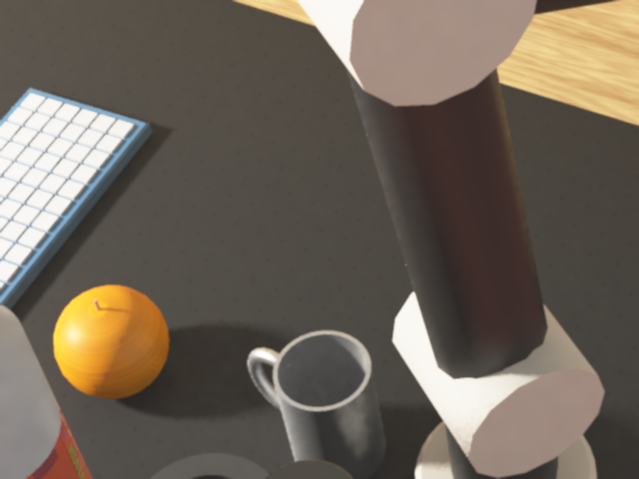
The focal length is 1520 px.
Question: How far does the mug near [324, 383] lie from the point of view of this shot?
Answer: 106.7 cm

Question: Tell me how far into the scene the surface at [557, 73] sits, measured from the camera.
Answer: 125.2 cm

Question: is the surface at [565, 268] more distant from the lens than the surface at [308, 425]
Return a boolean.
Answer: True

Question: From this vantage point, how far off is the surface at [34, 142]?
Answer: 130.5 cm

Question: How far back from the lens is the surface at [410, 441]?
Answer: 107.1 cm

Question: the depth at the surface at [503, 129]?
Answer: 74.4 cm

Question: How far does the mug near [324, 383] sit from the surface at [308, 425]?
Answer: 7.1 cm

